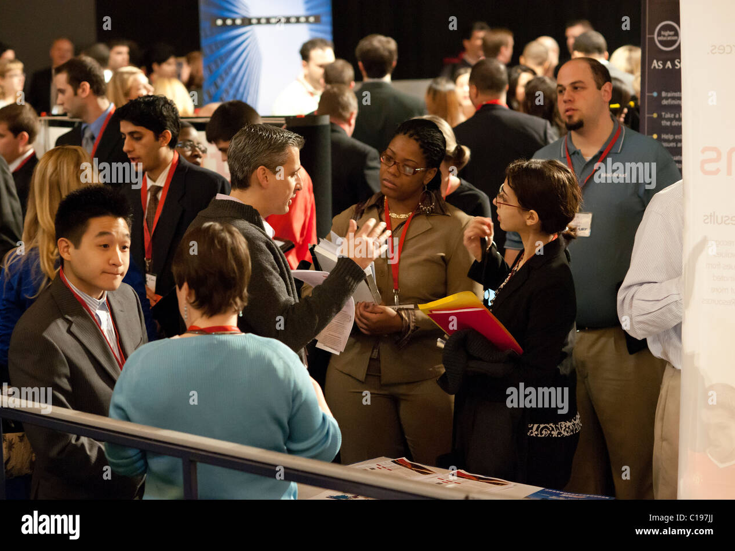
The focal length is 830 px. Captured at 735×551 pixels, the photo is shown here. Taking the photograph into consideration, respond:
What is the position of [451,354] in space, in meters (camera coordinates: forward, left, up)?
(2.53, -0.26, -0.24)

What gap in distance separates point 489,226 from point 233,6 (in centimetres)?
436

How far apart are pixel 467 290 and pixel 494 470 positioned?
693 mm

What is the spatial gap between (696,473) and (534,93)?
341cm

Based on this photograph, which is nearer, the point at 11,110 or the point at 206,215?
the point at 206,215

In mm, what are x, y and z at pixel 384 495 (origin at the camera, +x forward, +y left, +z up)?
(1418, -29, -374)

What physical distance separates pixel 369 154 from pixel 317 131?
28.2 inches

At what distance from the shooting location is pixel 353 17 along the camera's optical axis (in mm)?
10898

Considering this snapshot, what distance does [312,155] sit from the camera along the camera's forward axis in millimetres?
3855

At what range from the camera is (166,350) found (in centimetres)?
170

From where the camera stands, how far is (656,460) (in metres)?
2.62

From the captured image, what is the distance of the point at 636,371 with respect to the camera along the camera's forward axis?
3.12 m

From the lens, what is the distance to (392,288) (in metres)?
2.92

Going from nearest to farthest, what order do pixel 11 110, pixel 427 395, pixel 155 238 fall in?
pixel 427 395
pixel 155 238
pixel 11 110

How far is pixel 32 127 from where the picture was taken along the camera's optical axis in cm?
504

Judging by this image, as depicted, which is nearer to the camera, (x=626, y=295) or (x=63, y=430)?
(x=63, y=430)

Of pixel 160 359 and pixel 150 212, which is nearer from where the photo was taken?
pixel 160 359

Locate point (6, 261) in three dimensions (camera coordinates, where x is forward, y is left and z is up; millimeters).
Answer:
(2787, 1207, 47)

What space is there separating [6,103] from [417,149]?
5.18 meters

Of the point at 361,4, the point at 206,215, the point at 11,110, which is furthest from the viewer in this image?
the point at 361,4

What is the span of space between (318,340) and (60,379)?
84cm

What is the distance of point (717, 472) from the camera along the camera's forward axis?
202 centimetres

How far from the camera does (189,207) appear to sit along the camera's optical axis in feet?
11.4
